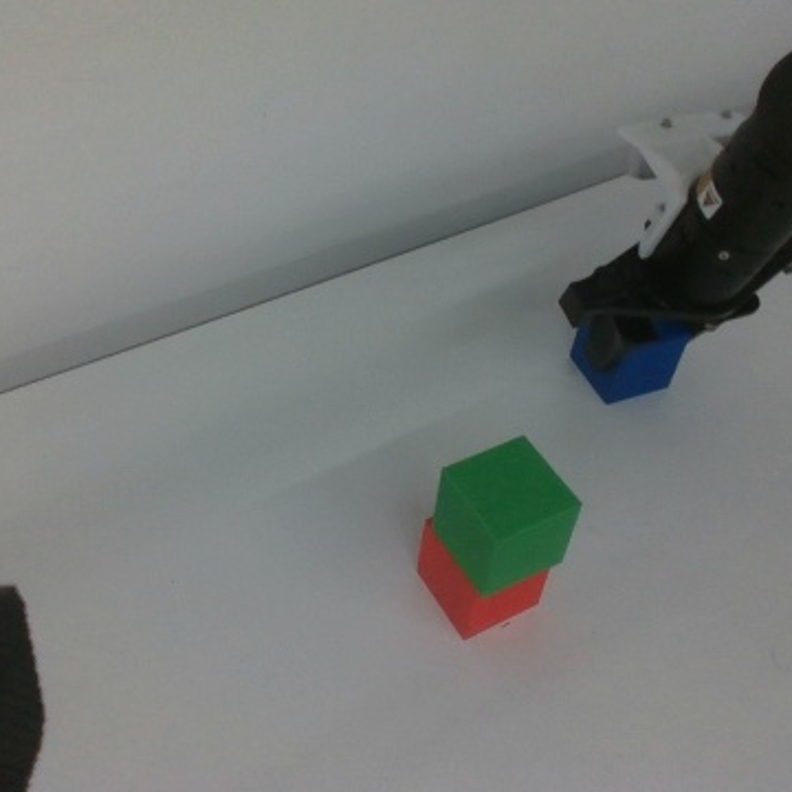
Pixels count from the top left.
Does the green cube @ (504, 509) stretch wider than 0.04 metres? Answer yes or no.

yes

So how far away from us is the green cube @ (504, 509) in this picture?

The green cube @ (504, 509) sits about 47.0 centimetres away.

